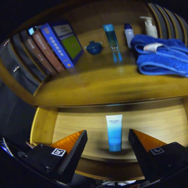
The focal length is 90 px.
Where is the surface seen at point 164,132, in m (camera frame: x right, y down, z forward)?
(0.183, 0.119, 0.146)

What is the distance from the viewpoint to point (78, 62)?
1.095 feet

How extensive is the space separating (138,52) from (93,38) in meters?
0.310

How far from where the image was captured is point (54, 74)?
1.147 ft

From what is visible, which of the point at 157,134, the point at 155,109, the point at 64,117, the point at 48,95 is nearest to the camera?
the point at 157,134

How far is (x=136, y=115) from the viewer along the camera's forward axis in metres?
0.214

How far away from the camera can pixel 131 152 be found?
15.4 centimetres

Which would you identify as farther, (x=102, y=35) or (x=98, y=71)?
(x=102, y=35)

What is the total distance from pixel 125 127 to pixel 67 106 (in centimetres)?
16.4

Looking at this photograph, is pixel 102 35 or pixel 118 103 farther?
pixel 102 35

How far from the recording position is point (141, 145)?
0.234ft

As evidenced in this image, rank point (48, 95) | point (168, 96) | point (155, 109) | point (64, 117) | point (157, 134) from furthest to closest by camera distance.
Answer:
point (64, 117) → point (48, 95) → point (155, 109) → point (157, 134) → point (168, 96)

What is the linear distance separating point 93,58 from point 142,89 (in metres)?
0.251

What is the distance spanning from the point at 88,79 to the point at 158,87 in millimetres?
171

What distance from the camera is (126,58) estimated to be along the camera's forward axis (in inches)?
9.28

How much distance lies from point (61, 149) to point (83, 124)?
0.654 ft

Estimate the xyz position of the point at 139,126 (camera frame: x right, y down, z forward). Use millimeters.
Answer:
(121, 102, 191)

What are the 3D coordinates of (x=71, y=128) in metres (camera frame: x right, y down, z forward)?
(-0.082, 0.133, 0.269)

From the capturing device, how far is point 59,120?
30.9cm

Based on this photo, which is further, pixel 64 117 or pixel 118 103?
pixel 64 117

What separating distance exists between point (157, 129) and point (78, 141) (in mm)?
203

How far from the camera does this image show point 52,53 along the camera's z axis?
0.268 metres

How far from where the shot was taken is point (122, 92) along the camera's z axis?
158mm
